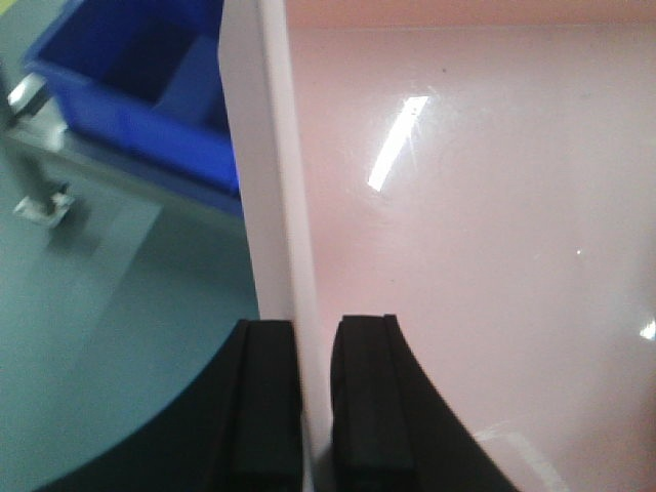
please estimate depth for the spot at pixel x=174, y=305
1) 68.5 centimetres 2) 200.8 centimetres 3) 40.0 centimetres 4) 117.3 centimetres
4)
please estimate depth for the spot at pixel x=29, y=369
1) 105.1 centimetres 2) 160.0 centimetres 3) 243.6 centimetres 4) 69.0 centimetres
1)
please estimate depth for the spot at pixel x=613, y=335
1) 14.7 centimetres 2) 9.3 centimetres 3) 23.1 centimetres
3)
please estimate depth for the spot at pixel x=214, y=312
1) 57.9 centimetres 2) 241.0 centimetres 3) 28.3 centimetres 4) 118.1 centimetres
4)
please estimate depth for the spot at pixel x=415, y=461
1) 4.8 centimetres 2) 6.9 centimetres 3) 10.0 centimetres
2)
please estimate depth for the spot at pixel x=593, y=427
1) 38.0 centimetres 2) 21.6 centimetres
2)
